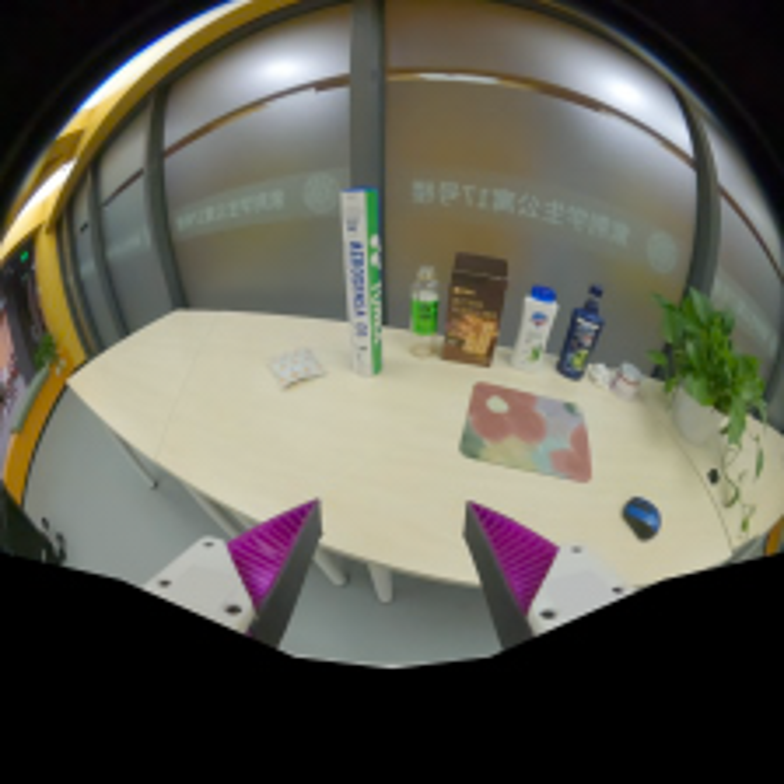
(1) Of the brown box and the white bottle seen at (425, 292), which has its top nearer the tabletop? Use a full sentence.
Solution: The one that's less tall is the white bottle.
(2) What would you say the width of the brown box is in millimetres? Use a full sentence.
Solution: From the image, the width of the brown box is estimated at 112 mm.
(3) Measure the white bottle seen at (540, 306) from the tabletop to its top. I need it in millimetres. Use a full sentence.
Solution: The white bottle seen at (540, 306) rises 200 mm from the tabletop.
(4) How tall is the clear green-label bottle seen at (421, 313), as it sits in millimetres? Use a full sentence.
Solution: The clear green-label bottle seen at (421, 313) rises 153 mm from the tabletop.
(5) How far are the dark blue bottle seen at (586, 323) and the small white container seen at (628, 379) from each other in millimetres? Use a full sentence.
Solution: The Euclidean distance from the dark blue bottle seen at (586, 323) to the small white container seen at (628, 379) measures 184 mm.
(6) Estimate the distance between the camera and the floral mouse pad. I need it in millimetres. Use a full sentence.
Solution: The distance between the lens and the floral mouse pad is 545 mm.
